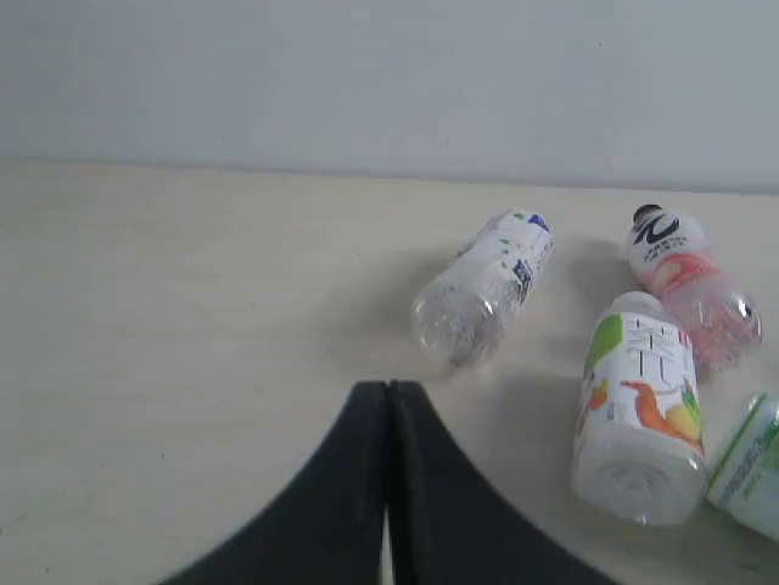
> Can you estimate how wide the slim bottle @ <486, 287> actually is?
About 59 mm
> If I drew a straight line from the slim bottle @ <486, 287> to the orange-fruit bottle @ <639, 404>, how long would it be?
About 123 mm
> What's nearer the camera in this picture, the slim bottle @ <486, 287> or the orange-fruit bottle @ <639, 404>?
The orange-fruit bottle
